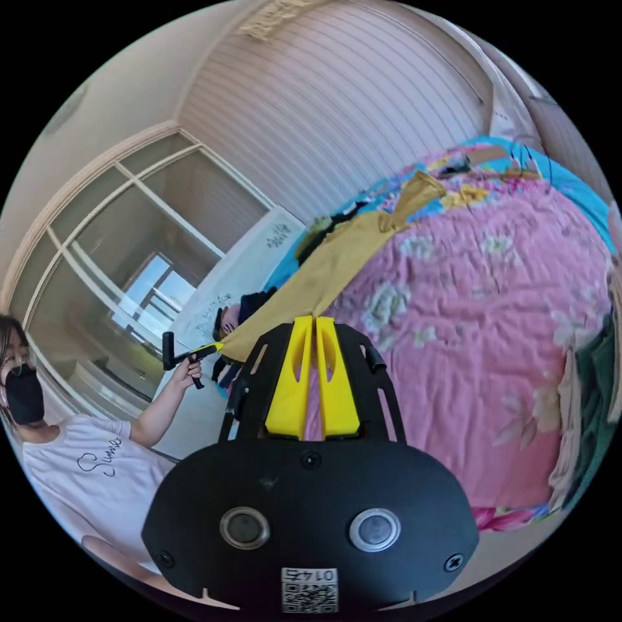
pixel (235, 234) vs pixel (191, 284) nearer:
pixel (191, 284)
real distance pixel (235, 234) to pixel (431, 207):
172 centimeters
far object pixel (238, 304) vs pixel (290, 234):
pixel (290, 234)
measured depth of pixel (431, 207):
59 centimeters
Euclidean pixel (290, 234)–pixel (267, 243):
31 centimeters
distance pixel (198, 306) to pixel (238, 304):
52 centimeters
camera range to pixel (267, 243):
172 centimeters
